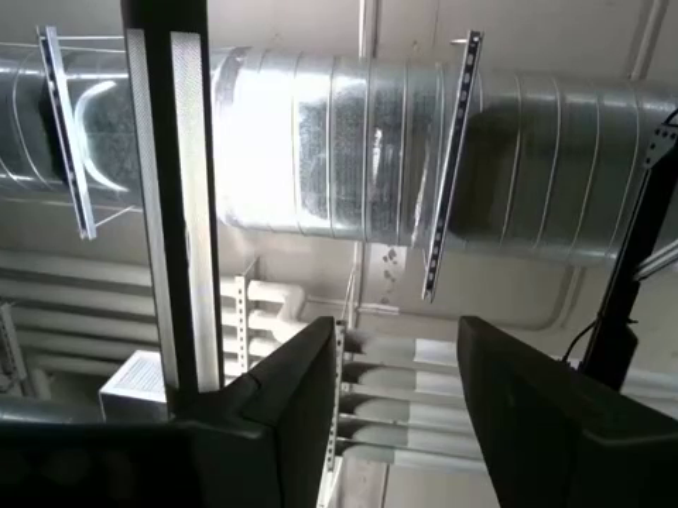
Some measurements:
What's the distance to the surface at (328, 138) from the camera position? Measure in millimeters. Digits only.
812
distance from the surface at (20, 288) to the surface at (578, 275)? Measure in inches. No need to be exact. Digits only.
72
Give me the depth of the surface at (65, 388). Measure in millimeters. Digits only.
1764
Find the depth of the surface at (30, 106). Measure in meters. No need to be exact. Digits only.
0.89
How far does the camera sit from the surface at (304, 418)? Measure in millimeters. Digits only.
70
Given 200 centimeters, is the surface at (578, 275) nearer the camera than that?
yes
